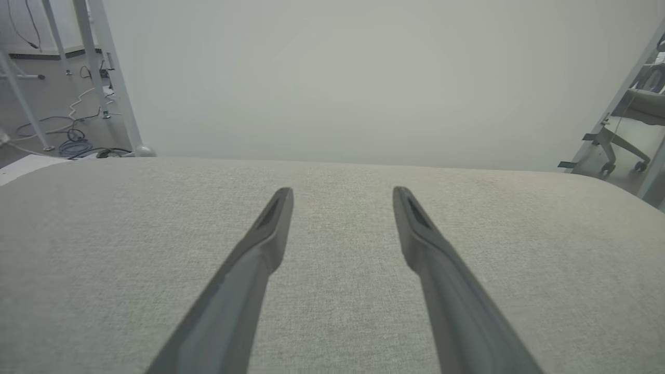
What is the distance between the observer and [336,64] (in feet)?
1.739

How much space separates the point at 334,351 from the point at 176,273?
0.144m

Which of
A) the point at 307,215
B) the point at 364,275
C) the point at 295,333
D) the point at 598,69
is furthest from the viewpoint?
the point at 598,69

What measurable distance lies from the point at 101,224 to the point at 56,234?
39 mm

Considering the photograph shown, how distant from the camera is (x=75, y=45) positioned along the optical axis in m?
2.019

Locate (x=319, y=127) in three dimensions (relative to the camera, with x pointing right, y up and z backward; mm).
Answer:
(-30, 122, -609)

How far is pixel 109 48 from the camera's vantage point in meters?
0.484

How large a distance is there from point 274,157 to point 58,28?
102.55 inches

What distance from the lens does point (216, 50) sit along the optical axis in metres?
0.501

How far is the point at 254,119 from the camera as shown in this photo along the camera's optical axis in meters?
0.590

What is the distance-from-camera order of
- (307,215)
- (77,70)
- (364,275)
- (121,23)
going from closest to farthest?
(364,275) < (307,215) < (121,23) < (77,70)

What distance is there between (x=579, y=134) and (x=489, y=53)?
0.393 metres

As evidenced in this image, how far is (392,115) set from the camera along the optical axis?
1.971 feet

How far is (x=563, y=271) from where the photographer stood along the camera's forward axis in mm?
255

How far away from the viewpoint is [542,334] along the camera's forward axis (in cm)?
19.9

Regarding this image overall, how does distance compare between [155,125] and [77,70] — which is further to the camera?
[77,70]

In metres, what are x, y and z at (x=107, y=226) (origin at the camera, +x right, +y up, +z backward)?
(-0.226, -0.049, -0.246)

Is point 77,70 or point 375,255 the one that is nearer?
point 375,255

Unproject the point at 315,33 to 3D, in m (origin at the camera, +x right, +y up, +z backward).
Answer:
(-0.033, 0.284, -0.496)

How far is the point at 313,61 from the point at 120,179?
15.59 inches

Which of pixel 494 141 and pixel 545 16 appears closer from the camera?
pixel 545 16

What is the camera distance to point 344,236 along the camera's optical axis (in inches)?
10.37

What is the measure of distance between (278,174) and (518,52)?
0.579m
